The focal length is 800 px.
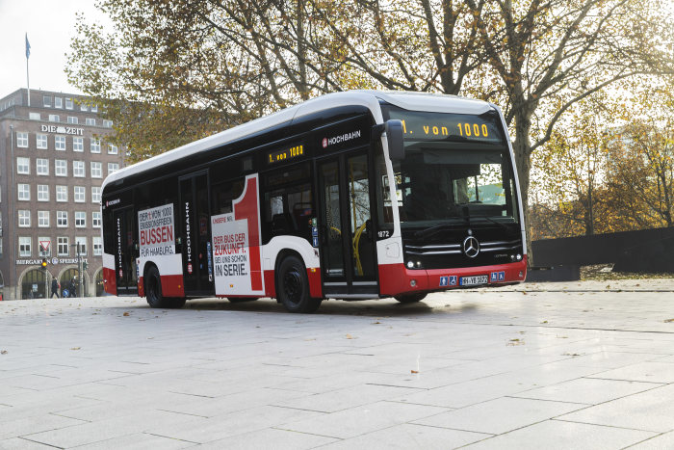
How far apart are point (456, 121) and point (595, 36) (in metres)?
11.5

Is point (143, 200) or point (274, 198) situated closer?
point (274, 198)

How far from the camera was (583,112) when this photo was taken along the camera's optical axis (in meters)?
29.1

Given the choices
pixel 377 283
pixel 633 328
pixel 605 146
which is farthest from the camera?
pixel 605 146

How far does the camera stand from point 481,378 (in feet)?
19.1

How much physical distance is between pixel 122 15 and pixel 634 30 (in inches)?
674

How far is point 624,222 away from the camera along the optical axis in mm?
50156

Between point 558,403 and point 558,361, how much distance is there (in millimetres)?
1767

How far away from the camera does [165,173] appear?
17.6m

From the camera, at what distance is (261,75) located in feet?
80.7

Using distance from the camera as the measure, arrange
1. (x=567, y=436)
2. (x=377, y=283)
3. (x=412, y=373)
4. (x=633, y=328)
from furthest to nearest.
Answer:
(x=377, y=283) > (x=633, y=328) > (x=412, y=373) > (x=567, y=436)

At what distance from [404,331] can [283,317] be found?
12.8ft

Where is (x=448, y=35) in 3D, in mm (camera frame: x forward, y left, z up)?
(21562, -2985, 5090)

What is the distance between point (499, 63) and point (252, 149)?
8947 mm

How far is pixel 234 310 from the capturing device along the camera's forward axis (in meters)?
16.2

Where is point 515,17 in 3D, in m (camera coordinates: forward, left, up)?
(24.28, -5.40, 6.26)

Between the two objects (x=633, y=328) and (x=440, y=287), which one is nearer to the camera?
(x=633, y=328)

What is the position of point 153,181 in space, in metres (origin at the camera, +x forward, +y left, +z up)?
(18.12, 4.14, 0.98)

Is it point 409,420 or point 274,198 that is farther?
point 274,198

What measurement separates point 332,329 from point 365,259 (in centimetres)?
172

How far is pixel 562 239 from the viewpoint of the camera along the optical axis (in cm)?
2856

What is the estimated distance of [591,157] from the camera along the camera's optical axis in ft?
146

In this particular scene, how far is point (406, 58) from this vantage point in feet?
72.6
